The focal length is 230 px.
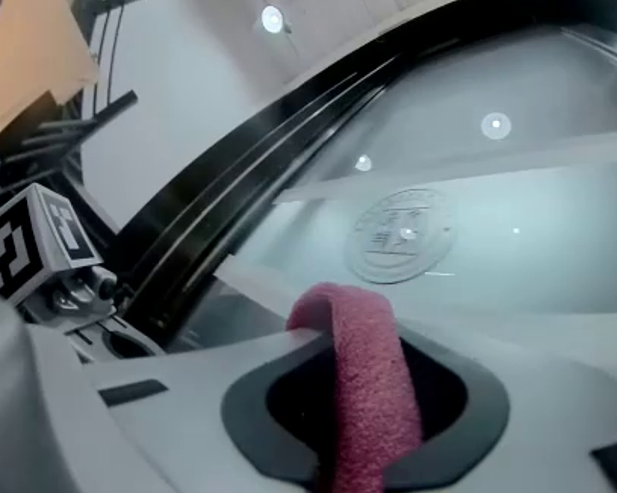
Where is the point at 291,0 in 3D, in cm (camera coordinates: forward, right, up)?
(309.0, -73.8, 479.1)

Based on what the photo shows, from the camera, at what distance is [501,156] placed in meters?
0.16

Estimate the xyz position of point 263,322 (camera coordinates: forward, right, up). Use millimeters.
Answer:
(249, -48, -80)

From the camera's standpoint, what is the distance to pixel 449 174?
19.9 cm

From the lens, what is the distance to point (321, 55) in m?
3.72

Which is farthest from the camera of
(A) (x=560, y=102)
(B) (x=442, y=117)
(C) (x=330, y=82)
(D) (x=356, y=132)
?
(C) (x=330, y=82)

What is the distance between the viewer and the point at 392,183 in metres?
0.26

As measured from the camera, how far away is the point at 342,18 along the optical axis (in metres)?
2.91

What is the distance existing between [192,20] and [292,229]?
232.19 inches

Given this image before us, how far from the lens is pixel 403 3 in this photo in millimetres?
2156

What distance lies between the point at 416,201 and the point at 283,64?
5910 millimetres

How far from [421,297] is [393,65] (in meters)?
1.02

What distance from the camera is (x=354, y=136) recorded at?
0.49 metres

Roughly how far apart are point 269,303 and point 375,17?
4.68m

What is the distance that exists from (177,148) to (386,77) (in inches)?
161.89

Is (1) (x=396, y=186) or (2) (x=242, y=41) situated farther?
(2) (x=242, y=41)

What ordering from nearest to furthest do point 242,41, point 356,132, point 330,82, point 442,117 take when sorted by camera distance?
point 442,117 < point 356,132 < point 330,82 < point 242,41

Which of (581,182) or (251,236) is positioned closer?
(581,182)

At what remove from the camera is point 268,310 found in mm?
259

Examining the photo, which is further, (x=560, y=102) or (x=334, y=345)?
(x=560, y=102)

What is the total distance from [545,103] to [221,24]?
6.11m

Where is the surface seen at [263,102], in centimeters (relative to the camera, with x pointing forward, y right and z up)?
(446.3, -112.7, 306.3)

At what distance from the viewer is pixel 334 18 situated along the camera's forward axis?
298.8 cm
